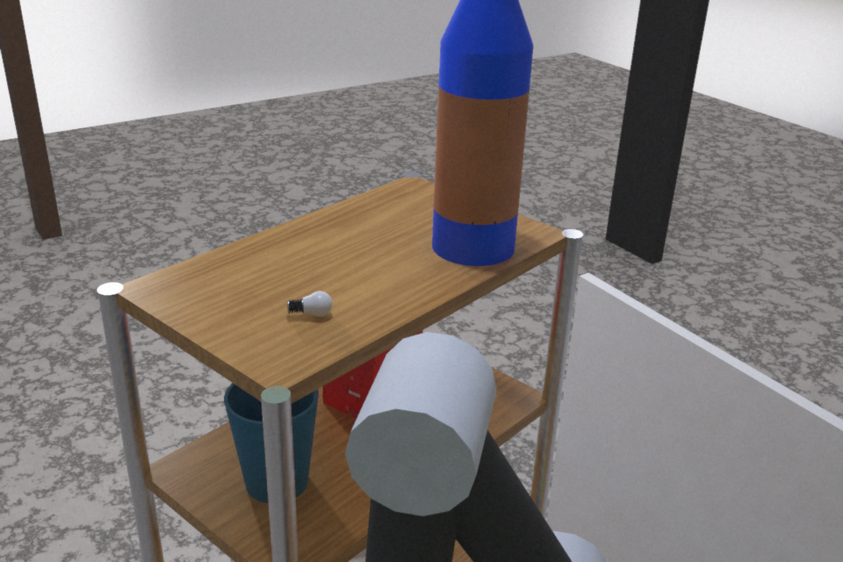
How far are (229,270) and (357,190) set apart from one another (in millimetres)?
3575

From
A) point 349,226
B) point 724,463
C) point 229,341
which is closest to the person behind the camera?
point 229,341

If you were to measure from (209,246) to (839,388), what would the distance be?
8.123 ft

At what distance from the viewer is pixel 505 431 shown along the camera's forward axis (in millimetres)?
874

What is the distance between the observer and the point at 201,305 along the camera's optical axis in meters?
0.697

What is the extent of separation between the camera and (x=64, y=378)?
2836 millimetres

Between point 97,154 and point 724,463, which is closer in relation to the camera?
point 724,463

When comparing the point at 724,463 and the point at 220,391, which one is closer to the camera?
the point at 724,463

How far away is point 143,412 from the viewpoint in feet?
8.844

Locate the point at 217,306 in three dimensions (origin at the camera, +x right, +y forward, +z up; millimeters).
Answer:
(-162, 697, -20)

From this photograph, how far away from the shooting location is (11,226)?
3.817 metres

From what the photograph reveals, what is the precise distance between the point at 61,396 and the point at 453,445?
2.639m

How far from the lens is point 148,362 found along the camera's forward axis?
115.53 inches

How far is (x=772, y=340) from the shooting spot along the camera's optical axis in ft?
10.447

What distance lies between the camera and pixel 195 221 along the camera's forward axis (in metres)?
3.916

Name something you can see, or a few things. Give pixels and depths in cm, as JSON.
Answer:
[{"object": "bulb", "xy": [312, 305], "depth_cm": 67.5}]

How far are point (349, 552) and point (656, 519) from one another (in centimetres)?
81.3

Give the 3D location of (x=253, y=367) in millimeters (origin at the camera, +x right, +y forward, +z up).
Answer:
(-120, 623, -61)
